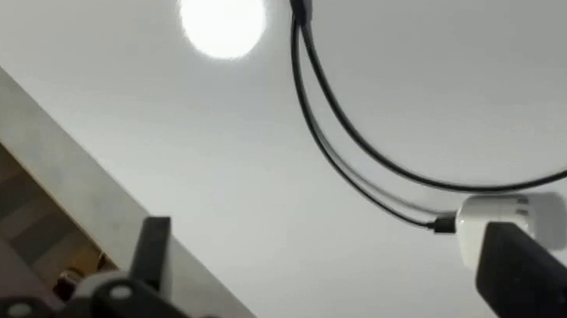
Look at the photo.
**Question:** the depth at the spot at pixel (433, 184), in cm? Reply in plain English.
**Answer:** The distance between the lens and the spot at pixel (433, 184) is 41.4 cm.

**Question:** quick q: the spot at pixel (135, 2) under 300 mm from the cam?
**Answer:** No

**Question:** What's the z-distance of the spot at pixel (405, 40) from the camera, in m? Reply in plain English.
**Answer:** The spot at pixel (405, 40) appears at a camera distance of 0.376 m.

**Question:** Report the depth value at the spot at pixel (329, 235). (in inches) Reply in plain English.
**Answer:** The range from the camera to the spot at pixel (329, 235) is 18.7 in.

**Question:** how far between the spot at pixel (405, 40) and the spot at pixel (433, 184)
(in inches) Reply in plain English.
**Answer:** The real-world distance between the spot at pixel (405, 40) and the spot at pixel (433, 184) is approximately 4.1 in.

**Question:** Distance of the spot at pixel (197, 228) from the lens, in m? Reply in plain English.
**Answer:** The distance between the lens and the spot at pixel (197, 228) is 0.533 m.

